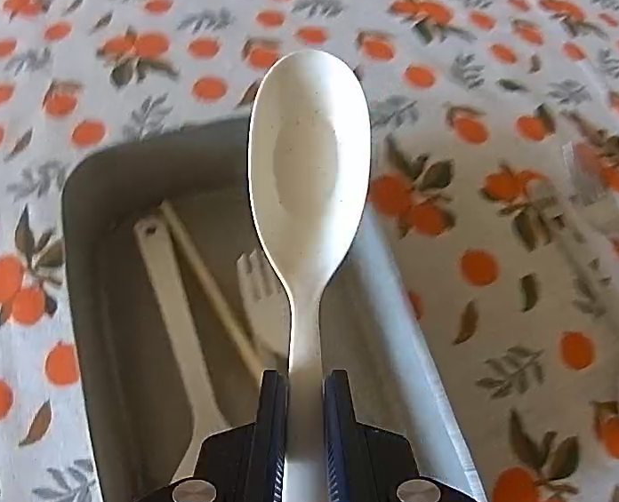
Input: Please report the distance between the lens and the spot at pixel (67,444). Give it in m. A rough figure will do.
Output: Around 0.21m
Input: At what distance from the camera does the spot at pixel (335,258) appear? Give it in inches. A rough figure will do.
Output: Around 5in
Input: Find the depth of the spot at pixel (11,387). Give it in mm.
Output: Around 221mm
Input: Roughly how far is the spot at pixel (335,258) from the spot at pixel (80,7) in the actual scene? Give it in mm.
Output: Around 328mm
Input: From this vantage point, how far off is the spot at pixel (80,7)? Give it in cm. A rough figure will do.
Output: Around 35cm
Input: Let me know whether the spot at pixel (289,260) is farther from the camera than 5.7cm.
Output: Yes
